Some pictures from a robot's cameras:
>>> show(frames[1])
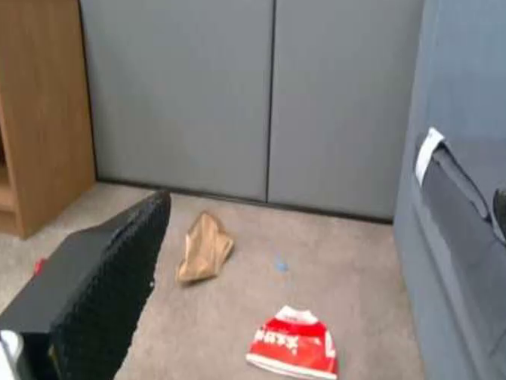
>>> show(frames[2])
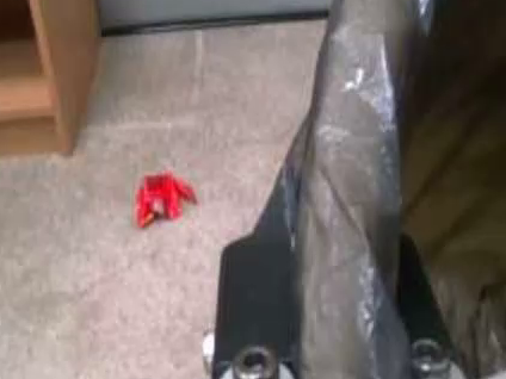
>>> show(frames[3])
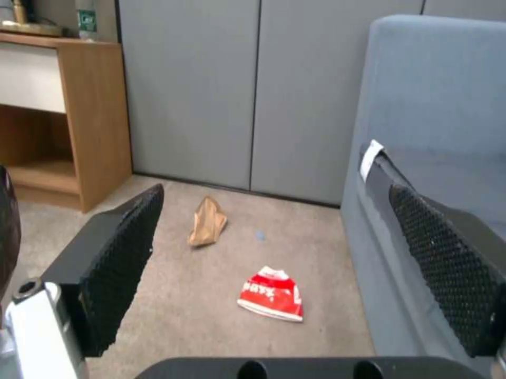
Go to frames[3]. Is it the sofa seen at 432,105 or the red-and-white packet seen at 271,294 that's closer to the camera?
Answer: red-and-white packet
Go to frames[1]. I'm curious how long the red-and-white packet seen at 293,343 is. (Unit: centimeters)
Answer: 16.1
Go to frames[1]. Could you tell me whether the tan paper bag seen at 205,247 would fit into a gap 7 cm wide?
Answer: no
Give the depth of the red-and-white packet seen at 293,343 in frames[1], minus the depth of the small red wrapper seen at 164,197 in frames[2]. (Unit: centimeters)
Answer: -12.3
